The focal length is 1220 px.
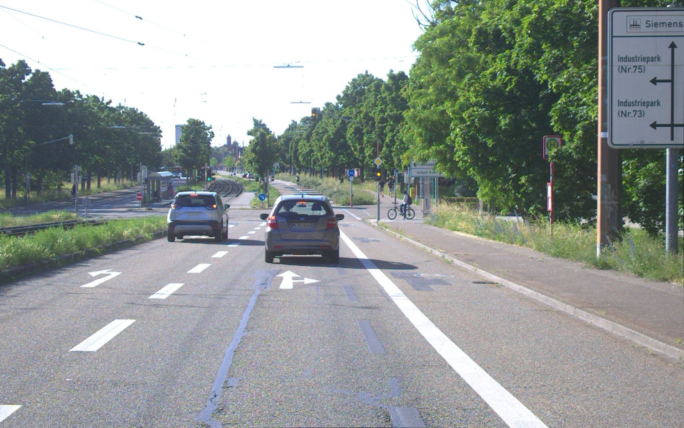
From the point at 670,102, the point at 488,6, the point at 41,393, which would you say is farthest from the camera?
the point at 488,6

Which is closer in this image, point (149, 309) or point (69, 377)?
point (69, 377)

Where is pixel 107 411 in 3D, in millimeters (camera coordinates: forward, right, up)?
(8394, -1598, -1379)

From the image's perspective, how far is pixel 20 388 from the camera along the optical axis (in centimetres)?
925

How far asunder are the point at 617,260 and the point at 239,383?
16.2m

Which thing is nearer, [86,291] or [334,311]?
[334,311]

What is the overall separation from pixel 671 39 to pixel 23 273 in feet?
40.6

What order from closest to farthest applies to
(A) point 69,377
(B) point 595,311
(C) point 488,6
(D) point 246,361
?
(A) point 69,377
(D) point 246,361
(B) point 595,311
(C) point 488,6

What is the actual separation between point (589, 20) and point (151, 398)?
20.3 meters

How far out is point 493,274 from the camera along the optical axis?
2382cm

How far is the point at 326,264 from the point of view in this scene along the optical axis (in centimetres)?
2632

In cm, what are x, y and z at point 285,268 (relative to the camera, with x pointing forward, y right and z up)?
(2479, -111, -117)

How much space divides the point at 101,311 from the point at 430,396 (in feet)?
23.6

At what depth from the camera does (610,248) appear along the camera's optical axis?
84.9 feet

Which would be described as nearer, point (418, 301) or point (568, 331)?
point (568, 331)

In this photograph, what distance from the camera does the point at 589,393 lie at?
9.40 meters

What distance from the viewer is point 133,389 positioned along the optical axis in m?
9.28

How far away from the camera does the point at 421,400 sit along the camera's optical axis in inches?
352

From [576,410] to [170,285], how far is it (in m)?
11.6

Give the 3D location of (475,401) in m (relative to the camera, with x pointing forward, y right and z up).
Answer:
(8.96, 0.99, -1.40)

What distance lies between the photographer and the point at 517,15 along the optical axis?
38081 mm

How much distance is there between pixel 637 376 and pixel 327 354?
2.82 metres

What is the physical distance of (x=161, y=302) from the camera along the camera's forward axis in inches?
656
